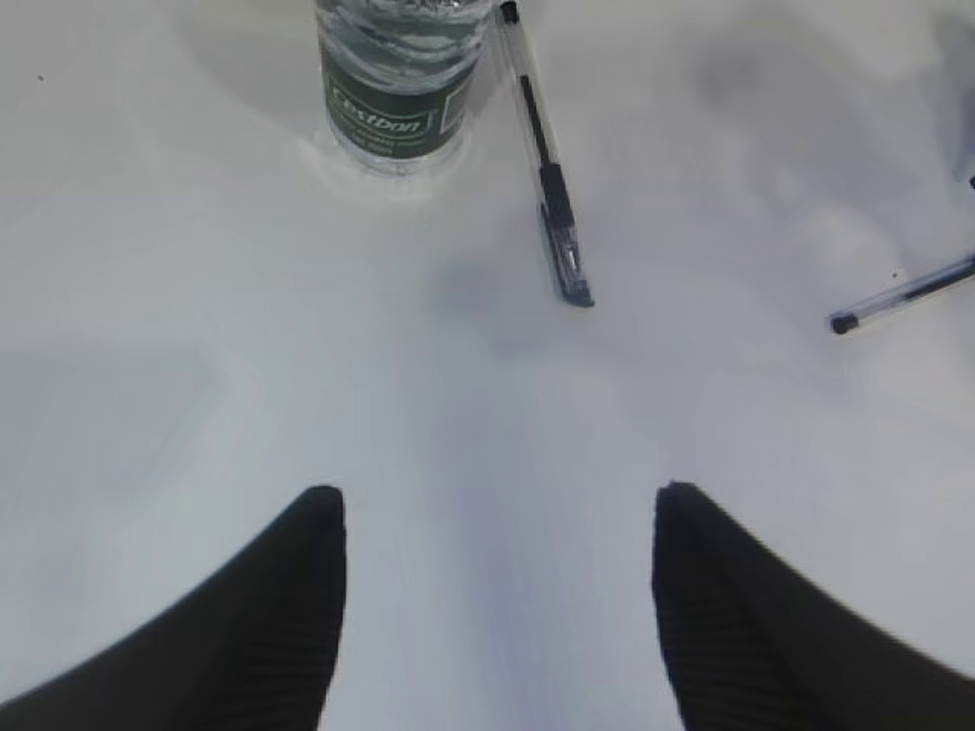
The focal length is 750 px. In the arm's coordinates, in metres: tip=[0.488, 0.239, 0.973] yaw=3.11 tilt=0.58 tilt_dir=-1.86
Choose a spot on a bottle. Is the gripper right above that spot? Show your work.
Bottle: at (398, 57)
Spot straight below the gripper: (416, 503)
Offset right in the image ≈ -0.017 m
Offset up in the image ≈ 0.146 m
Image right, in the arm's axes = (cos(yaw), sin(yaw)) = (cos(3.11), sin(3.11)) = (-1.000, 0.032)
Image up, in the arm's axes = (-sin(yaw), cos(yaw)) = (-0.032, -1.000)
Move = offset right × image right + offset up × image up = -0.017 × (-1.000, 0.032) + 0.146 × (-0.032, -1.000) = (0.012, -0.147) m
Target = tip + move = (0.488, 0.239) + (0.012, -0.147) = (0.500, 0.092) m
Distance to move = √(0.012² + (-0.147)²) = 0.147 m
Lined up (within 0.02 m)? 0.147 ≥ 0.02, so no
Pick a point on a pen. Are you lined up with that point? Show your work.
Pen: at (556, 209)
Spot straight below the gripper: (416, 503)
Offset right in the image ≈ 0.059 m
Offset up in the image ≈ 0.132 m
Image right, in the arm's axes = (cos(yaw), sin(yaw)) = (cos(3.11), sin(3.11)) = (-1.000, 0.032)
Image up, in the arm's axes = (-sin(yaw), cos(yaw)) = (-0.032, -1.000)
Move = offset right × image right + offset up × image up = 0.059 × (-1.000, 0.032) + 0.132 × (-0.032, -1.000) = (-0.063, -0.130) m
Target = tip + move = (0.488, 0.239) + (-0.063, -0.130) = (0.425, 0.109) m
Distance to move = √((-0.063)² + (-0.130)²) = 0.144 m
Lined up (within 0.02 m)? 0.144 ≥ 0.02, so no
